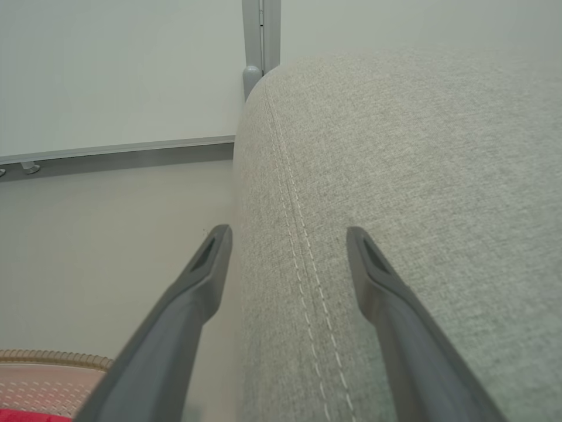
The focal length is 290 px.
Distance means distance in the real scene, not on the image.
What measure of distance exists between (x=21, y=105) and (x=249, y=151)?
646 millimetres

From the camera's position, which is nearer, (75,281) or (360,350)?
(360,350)

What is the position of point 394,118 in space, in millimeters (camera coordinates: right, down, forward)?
(70, -57, 176)

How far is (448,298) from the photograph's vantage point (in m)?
0.096

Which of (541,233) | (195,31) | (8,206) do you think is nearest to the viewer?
(541,233)

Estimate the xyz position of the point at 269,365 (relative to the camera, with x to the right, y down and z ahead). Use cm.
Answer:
(-0.5, 6.5, 12.0)

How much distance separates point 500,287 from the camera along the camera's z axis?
9.4 cm

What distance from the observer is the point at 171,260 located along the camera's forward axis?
0.529 meters

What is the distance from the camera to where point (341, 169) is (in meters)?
0.156

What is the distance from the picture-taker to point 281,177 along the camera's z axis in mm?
177

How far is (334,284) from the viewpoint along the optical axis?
11.5 cm

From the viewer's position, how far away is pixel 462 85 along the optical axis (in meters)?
0.197

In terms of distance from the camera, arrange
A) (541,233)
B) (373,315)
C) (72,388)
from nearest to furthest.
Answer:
(373,315) < (541,233) < (72,388)

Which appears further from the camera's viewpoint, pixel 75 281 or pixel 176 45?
pixel 176 45

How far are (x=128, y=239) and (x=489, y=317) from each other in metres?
0.603

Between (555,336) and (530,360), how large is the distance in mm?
12

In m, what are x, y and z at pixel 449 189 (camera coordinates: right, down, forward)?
(0.075, -0.009, 0.128)

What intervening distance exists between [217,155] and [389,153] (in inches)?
26.37

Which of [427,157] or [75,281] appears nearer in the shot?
[427,157]

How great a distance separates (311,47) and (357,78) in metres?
0.445

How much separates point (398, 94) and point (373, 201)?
107 millimetres

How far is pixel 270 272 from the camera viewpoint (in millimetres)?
144

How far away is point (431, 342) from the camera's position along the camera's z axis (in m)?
0.064
